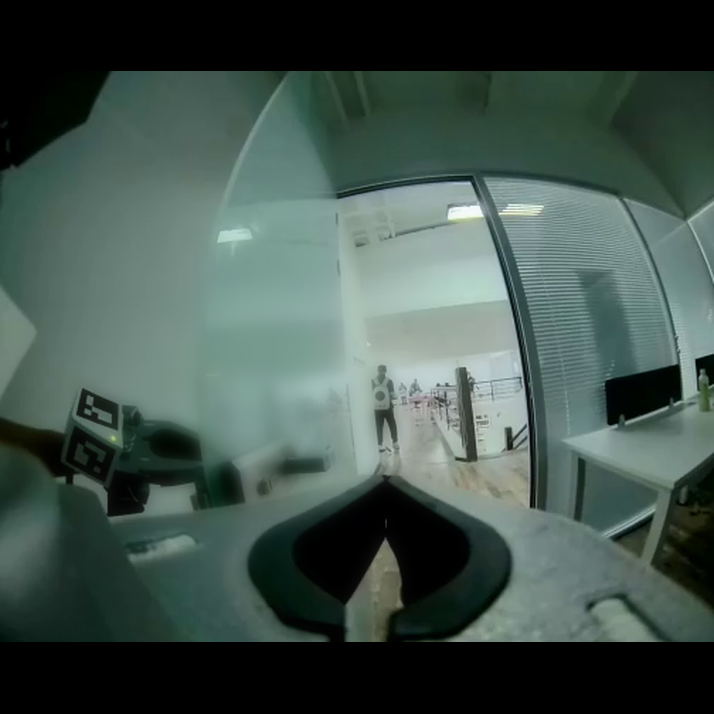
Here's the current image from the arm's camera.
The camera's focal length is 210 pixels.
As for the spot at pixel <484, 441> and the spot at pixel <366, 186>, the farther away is the spot at pixel <484, 441>.
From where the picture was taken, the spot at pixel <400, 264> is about 2.82 meters away.
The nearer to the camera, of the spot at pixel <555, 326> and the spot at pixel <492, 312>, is the spot at pixel <555, 326>.
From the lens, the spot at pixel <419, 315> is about 2.96 meters away.
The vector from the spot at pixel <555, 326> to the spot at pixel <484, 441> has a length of 2.92 meters.
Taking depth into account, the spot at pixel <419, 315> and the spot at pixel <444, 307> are 0.37 meters apart.
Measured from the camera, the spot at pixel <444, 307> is 2.72 meters away.
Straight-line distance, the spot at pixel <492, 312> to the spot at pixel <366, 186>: 2.51 meters.
